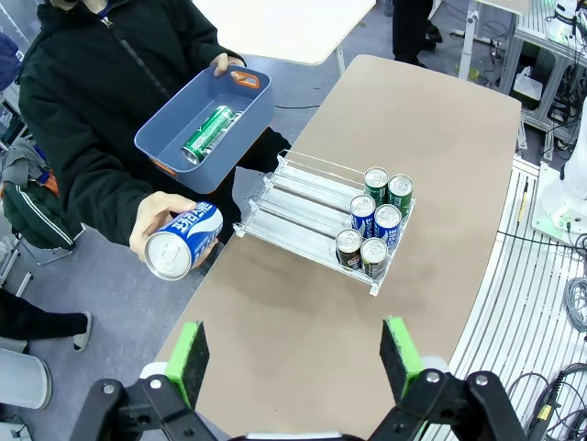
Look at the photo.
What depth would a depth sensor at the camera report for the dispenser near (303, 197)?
Approximately 84 cm

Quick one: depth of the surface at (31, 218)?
Approximately 161 cm

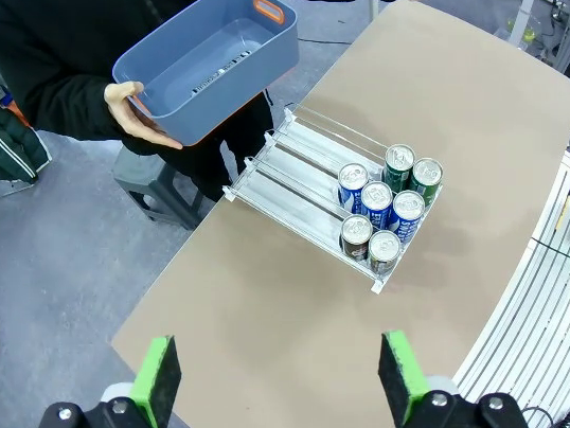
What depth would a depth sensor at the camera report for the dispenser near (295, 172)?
Approximately 81 cm

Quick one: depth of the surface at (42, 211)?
Approximately 203 cm

